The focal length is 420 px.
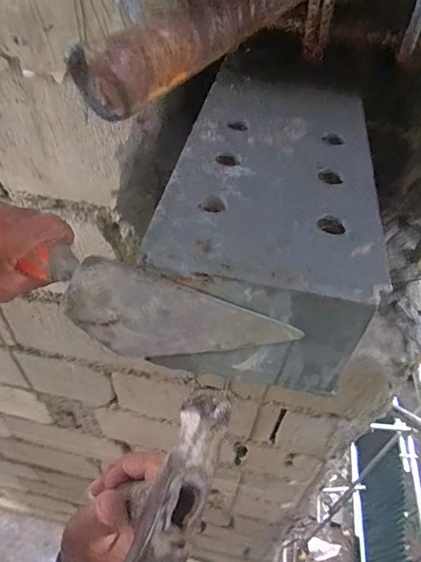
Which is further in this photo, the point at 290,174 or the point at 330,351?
the point at 290,174

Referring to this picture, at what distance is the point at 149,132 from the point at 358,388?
587mm

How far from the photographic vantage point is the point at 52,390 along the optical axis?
42.82 inches

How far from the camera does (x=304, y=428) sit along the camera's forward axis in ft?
3.117

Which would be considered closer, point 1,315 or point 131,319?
point 131,319

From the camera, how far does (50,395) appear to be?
1.109 metres

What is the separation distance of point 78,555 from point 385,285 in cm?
27.4

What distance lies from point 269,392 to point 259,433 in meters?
0.198

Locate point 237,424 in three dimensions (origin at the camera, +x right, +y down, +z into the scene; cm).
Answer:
(6.4, 34.1, 100.1)

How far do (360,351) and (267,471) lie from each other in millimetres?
603

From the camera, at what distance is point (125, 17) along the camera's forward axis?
419 millimetres

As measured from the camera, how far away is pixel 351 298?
0.866 ft

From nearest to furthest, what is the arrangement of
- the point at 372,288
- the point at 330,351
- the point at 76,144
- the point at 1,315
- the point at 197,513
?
the point at 197,513 < the point at 372,288 < the point at 330,351 < the point at 76,144 < the point at 1,315

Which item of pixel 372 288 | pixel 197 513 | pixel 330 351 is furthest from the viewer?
pixel 330 351

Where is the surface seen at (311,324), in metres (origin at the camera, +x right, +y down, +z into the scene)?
(0.070, 0.029, 0.288)

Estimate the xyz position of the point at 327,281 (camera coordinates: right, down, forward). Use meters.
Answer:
(0.075, 0.000, 0.269)

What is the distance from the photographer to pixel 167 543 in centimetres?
19.6

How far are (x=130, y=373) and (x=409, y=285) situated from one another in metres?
0.609

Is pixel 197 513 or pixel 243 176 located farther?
pixel 243 176

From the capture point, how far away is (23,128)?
0.542 meters

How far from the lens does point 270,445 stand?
106.2cm

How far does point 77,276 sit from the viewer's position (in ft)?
0.938

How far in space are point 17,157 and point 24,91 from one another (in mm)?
100
